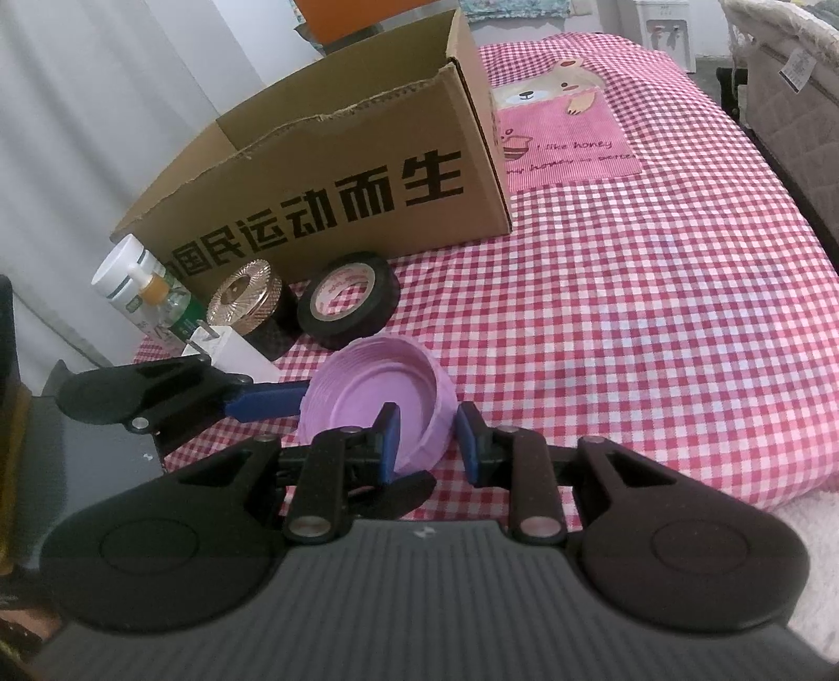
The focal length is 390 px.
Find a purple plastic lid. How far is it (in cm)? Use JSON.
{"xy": [377, 370], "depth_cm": 17.5}
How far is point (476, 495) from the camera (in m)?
0.144
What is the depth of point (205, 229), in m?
0.235
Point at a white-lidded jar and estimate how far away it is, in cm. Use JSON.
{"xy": [111, 279], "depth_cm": 21.1}
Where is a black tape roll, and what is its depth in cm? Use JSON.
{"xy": [333, 332], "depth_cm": 21.5}
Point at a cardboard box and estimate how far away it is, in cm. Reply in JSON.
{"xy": [374, 147], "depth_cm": 18.2}
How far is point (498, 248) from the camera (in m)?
0.225
